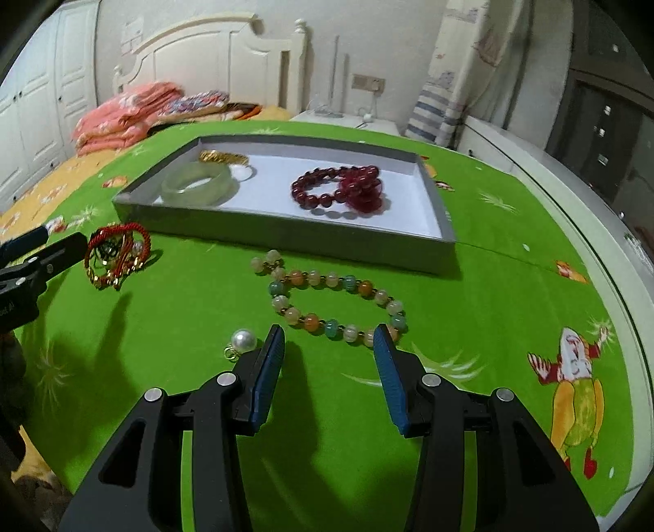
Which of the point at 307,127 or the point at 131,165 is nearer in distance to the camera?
the point at 131,165

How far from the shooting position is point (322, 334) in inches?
5.45

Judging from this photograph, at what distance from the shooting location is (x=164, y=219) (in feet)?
0.561

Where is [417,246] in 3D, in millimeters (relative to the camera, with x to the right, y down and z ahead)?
(59, -16, 159)

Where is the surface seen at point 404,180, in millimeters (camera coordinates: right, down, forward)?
(90, -107, 278)

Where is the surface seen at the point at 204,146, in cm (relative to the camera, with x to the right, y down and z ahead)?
(-17.2, -17.1, 28.7)

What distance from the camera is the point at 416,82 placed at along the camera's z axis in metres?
1.012

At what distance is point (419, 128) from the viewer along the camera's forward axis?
3.009 ft

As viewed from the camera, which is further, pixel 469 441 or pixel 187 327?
pixel 187 327

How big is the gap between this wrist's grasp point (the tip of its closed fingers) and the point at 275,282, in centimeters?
5.1

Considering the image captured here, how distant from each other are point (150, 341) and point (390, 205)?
0.228 metres

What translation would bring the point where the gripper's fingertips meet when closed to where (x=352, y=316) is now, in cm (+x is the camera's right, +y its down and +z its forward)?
(1.3, -0.9, 1.9)

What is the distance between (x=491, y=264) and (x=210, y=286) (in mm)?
228

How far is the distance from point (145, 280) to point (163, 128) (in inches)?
47.36

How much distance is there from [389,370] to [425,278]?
0.331 ft

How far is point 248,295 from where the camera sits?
152 mm

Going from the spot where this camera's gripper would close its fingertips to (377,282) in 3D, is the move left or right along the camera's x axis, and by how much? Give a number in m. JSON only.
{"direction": "right", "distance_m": 0.032}

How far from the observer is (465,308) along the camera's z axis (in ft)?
0.519

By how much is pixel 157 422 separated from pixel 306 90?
1515 mm

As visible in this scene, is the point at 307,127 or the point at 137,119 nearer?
the point at 307,127

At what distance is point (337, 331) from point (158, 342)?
10.9 centimetres

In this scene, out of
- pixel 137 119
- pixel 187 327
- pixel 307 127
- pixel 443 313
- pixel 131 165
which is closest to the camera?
pixel 187 327

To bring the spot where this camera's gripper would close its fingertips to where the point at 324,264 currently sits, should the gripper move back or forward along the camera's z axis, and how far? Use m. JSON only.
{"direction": "forward", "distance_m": 0.046}

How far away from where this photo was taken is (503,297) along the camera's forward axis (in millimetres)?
167

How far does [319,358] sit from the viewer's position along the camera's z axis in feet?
0.420

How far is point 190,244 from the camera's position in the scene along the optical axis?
0.179m

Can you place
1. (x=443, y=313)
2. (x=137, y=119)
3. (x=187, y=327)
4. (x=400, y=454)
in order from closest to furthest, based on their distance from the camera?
(x=400, y=454) → (x=187, y=327) → (x=443, y=313) → (x=137, y=119)
